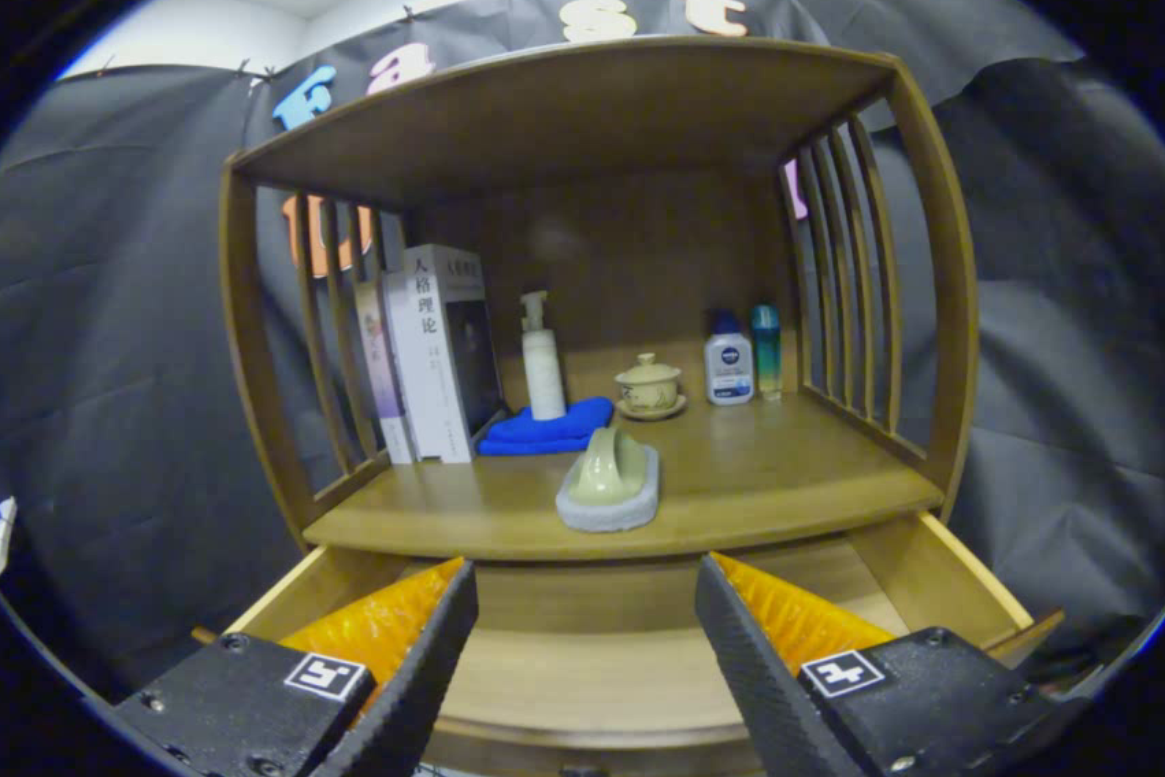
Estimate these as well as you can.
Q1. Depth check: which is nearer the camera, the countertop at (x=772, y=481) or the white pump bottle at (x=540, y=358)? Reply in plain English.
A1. Should be the countertop.

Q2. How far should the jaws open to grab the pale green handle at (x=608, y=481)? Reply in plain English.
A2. 70 millimetres wide.

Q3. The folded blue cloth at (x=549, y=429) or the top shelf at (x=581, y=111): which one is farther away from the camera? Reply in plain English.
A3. The folded blue cloth, it's more distant.

